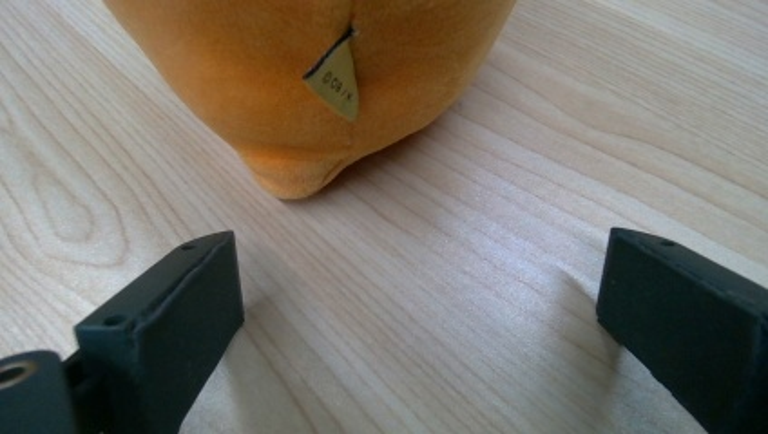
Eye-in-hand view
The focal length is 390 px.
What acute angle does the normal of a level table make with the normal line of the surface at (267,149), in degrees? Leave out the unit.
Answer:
82
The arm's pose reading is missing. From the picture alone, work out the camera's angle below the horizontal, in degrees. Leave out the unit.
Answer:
63
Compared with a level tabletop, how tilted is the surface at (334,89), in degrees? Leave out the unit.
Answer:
87
